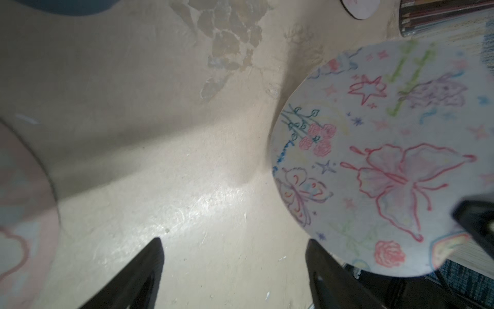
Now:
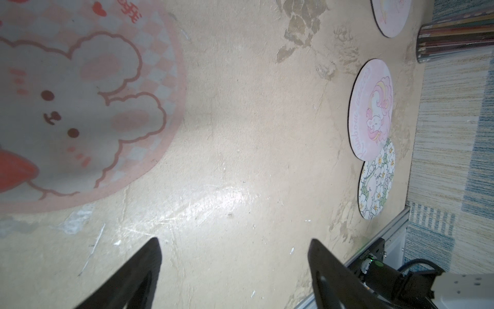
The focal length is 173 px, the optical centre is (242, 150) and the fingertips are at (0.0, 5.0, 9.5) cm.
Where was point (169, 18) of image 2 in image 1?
out of view
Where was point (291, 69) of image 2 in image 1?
[228, 103]
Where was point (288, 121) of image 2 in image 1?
[235, 168]
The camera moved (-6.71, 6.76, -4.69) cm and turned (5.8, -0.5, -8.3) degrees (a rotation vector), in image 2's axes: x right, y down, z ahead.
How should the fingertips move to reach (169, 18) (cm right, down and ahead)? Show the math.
Match in image 1: out of view, so can't triangulate
Estimated depth ≈ 13.8 cm
Right of the camera ≈ -5.8 cm
Down from the camera ≈ -9.9 cm
Offset = (right, down, depth) - fingertips = (-5.8, -9.9, 13.8) - (0.0, 5.0, 9.5) = (-5.8, -14.9, 4.3) cm
Would closing now pinch that exact spot? no
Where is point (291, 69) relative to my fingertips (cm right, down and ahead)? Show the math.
Match in image 1: (228, 103)
Lens distortion: small
Corrected for the turn = (228, 103) rotated by (-5.8, 0.5, 8.3) degrees = (235, 120)
Disparity in x = 235 - 291 = -56 px
Pixels from centre = 235 - 242 = -7 px
Depth = (focal length × move right - pixels from centre × move ahead) / disparity = (173 × (-6.71) - (-7) × (-4.69)) / (-56) = (-1160.83 - 32.83) / (-56) = -1193.66 / (-56) = 21.3 cm
Right of the camera ≈ 6.1 cm
Down from the camera ≈ -9.4 cm
Offset = (right, down, depth) - fingertips = (6.1, -9.4, 21.3) - (0.0, 5.0, 9.5) = (6.1, -14.4, 11.8) cm
Would closing now pinch that exact spot? no
